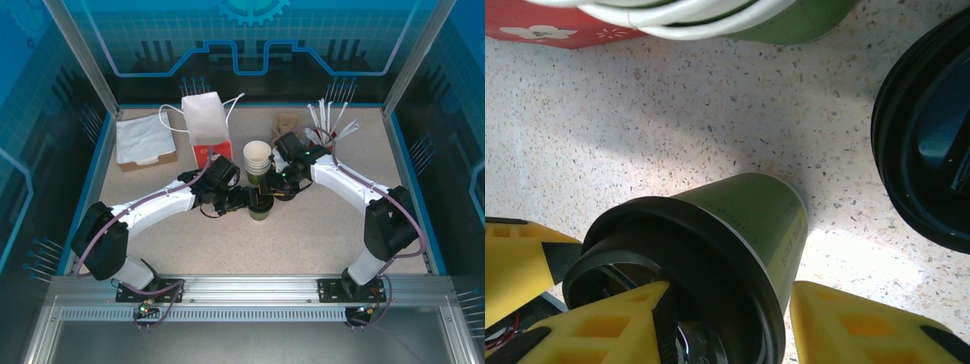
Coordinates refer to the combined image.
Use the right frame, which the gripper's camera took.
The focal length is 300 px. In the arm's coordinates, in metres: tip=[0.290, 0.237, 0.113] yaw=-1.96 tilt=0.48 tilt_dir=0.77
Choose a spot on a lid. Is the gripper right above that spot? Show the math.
Lid: pixel (705, 257)
Spot straight below the gripper: (732, 295)
Error right in the picture ≈ -0.008 m
Error up in the picture ≈ 0.013 m
Picture right, in the arm's axes = (cos(yaw), sin(yaw)) = (cos(-1.96), sin(-1.96)) = (-0.379, -0.925)
Picture up, in the arm's axes = (-sin(yaw), cos(yaw)) = (0.925, -0.379)
Move = error right × picture right + error up × picture up = -0.008 × (-0.379, -0.925) + 0.013 × (0.925, -0.379) = (0.015, 0.002) m
Goal = tip + move = (0.290, 0.237) + (0.015, 0.002) = (0.305, 0.239) m
Distance to move = √(0.015² + 0.002²) = 0.015 m
Lined up (within 0.02 m)? 0.015 < 0.02, so yes
